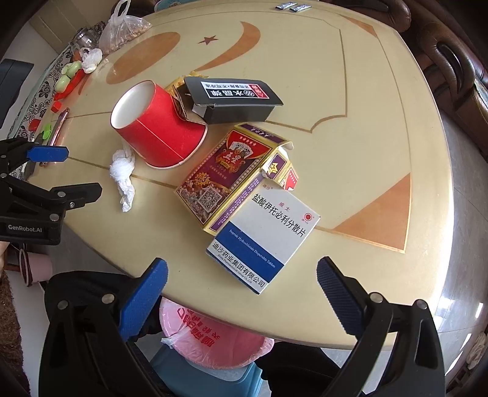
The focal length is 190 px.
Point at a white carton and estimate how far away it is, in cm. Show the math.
Pixel: (263, 234)
Endpoints: (232, 272), (294, 196)
Size in the image = sqrt((294 - 232)^2 + (272 - 196)^2) = 98 px
Actual size: about 8.2 cm
Depth = focal length * actual size / size in the image = 190 * 8.2 / 98 = 15.9 cm
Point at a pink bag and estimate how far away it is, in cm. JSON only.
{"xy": [210, 344], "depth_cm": 40.2}
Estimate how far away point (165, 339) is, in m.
0.34
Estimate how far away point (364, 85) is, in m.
0.19
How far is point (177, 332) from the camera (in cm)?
37.3
